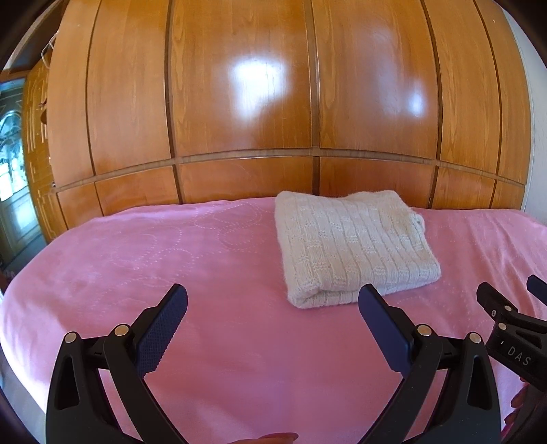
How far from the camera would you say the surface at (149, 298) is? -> 25.6 cm
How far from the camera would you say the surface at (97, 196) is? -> 59.3 cm
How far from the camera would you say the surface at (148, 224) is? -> 46.2 cm
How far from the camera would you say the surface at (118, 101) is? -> 41.8 cm
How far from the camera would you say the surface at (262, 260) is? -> 33.5 cm
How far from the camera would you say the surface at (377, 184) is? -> 53.1 cm
